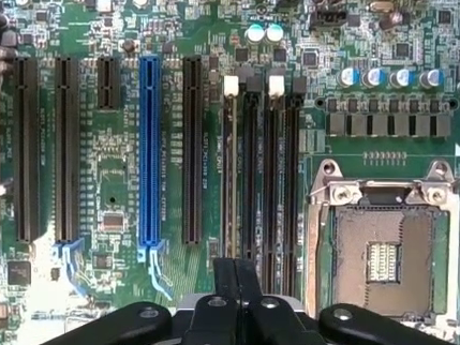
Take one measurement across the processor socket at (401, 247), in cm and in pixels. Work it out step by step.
Physical span ≈ 7.8 cm
Opposite edges: (306, 247), (459, 247)
Apparent span = 459 - 306 = 153 px
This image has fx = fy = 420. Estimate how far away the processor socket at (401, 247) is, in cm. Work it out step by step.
Distance = focal length · physical span / apparent span = 420 · 7.8 / 153 = 21.4 cm
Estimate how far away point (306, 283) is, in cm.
21.0
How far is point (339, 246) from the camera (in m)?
0.209
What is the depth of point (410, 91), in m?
0.208
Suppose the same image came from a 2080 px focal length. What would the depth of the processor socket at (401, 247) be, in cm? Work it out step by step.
Distance = focal length · physical span / apparent span = 2080 · 7.8 / 153 = 106.0 cm
